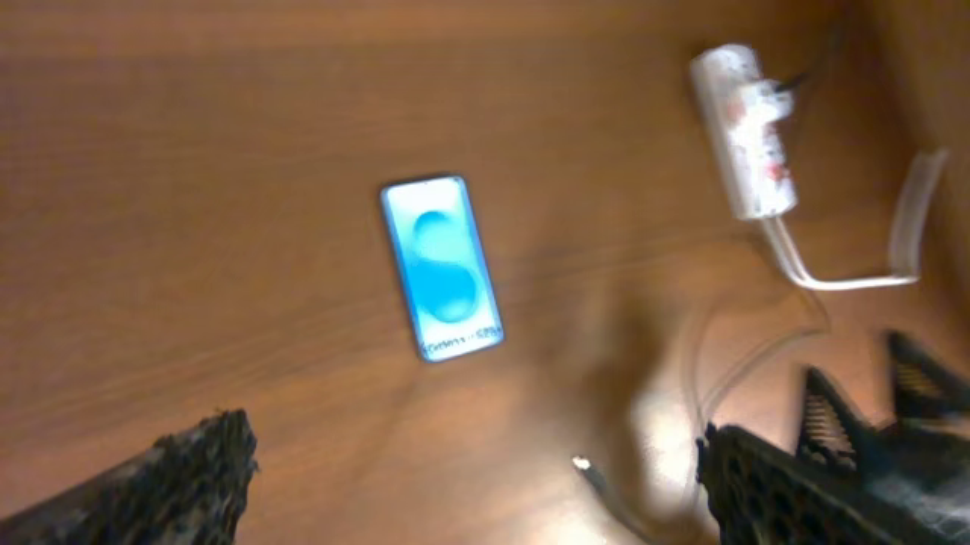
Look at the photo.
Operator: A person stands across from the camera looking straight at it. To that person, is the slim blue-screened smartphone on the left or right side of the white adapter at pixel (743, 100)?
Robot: right
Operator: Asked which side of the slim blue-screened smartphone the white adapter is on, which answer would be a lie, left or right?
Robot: left
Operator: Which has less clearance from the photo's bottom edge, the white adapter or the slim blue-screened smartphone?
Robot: the slim blue-screened smartphone
